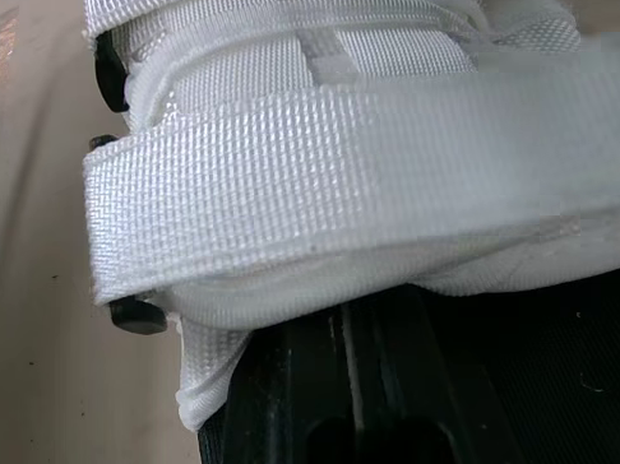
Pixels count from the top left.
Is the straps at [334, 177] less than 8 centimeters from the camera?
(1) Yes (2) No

(1) Yes

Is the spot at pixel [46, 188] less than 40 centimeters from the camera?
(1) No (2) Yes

(2) Yes

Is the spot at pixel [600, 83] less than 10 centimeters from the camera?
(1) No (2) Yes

(2) Yes

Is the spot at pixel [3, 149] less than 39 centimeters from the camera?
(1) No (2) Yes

(2) Yes

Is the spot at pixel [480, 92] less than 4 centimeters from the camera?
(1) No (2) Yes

(1) No

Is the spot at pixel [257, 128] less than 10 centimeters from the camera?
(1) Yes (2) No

(1) Yes

